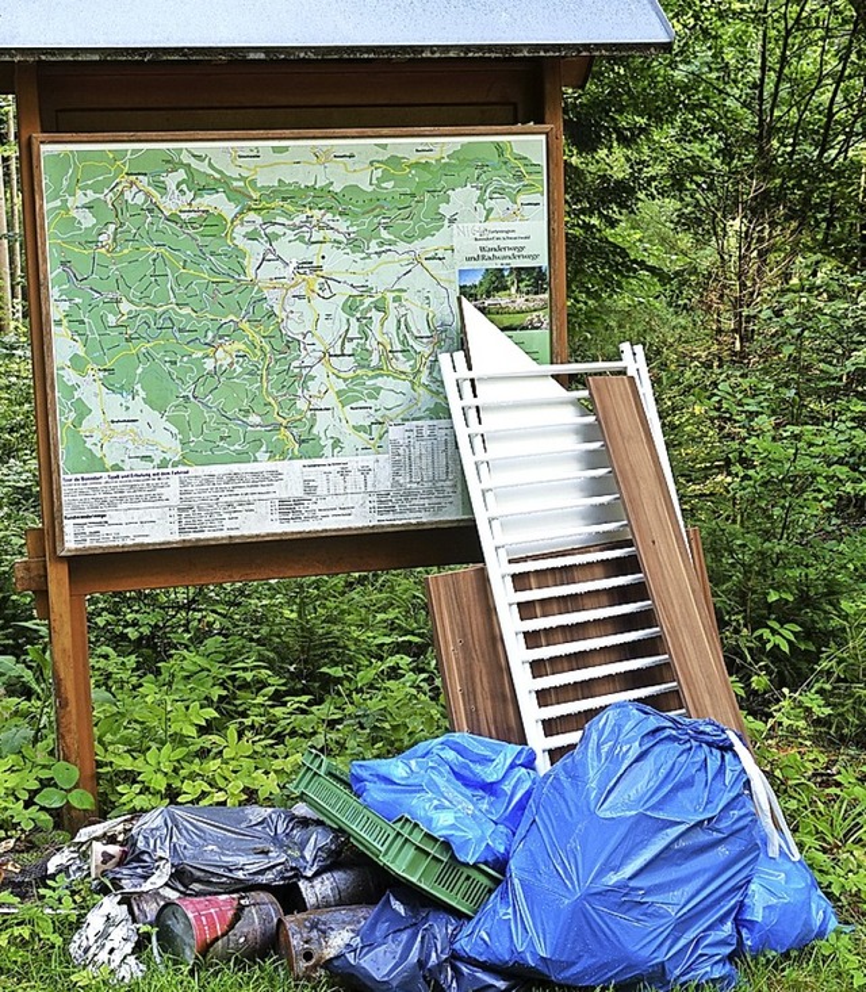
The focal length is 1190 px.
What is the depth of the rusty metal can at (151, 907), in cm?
335.4
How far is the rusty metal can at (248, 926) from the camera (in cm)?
326.2
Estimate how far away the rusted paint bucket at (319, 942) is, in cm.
321.5
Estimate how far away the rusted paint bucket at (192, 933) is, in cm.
325.0
